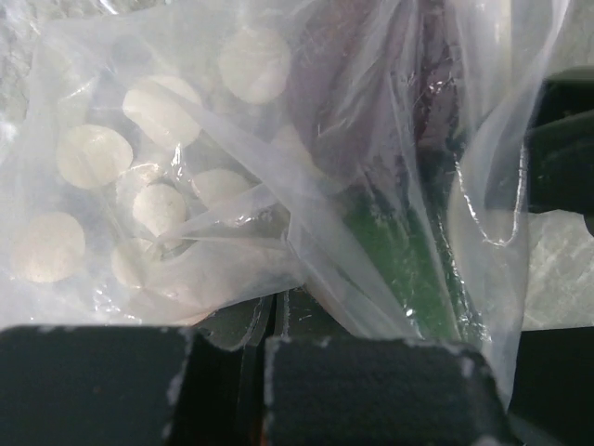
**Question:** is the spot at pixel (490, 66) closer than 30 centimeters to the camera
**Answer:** yes

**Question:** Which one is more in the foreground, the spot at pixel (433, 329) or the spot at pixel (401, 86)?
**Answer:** the spot at pixel (401, 86)

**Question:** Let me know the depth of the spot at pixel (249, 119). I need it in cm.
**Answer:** 16.1 centimeters

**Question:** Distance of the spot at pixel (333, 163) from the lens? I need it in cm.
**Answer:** 16.6 centimeters

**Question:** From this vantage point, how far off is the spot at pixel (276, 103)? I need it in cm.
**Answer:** 15.8 centimeters

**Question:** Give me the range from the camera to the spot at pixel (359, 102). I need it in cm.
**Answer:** 15.7 centimeters

